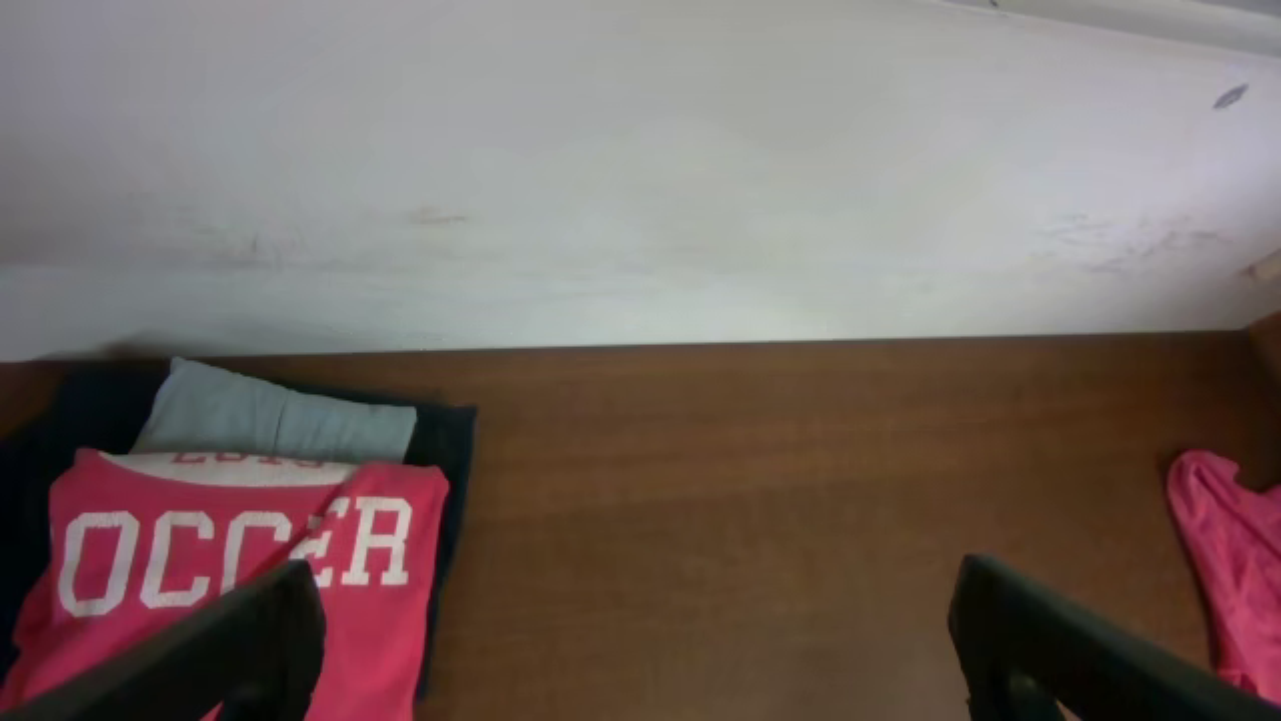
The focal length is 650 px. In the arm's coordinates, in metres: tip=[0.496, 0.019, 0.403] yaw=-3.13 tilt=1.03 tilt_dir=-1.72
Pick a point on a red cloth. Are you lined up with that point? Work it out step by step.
Red cloth: at (175, 523)
Spot straight below the gripper: (475, 719)
Error right in the picture: about -0.173 m
Error up in the picture: about 0.081 m
Picture right, in the arm's axes = (cos(yaw), sin(yaw)) = (cos(-3.13), sin(-3.13)) = (-1.000, -0.012)
Picture up, in the arm's axes = (-sin(yaw), cos(yaw)) = (0.012, -1.000)
Move = error right * picture right + error up * picture up = -0.173 * (-1.000, -0.012) + 0.081 * (0.012, -1.000) = (0.174, -0.079) m
Goal = tip + move = (0.496, 0.019) + (0.174, -0.079) = (0.670, -0.060) m
Length of the move = sqrt(0.174^2 + (-0.079)^2) = 0.191 m
Lined up (within 0.02 m)? 0.191 >= 0.02, so no
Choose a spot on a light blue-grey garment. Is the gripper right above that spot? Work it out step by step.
Light blue-grey garment: at (221, 411)
Spot straight below the gripper: (475, 719)
Error right in the picture: about -0.181 m
Error up in the picture: about 0.157 m
Picture right, in the arm's axes = (cos(yaw), sin(yaw)) = (cos(-3.13), sin(-3.13)) = (-1.000, -0.012)
Picture up, in the arm's axes = (-sin(yaw), cos(yaw)) = (0.012, -1.000)
Move = error right * picture right + error up * picture up = -0.181 * (-1.000, -0.012) + 0.157 * (0.012, -1.000) = (0.183, -0.155) m
Goal = tip + move = (0.496, 0.019) + (0.183, -0.155) = (0.679, -0.136) m
Length of the move = sqrt(0.183^2 + (-0.155)^2) = 0.240 m
Lined up (within 0.02 m)? 0.240 >= 0.02, so no
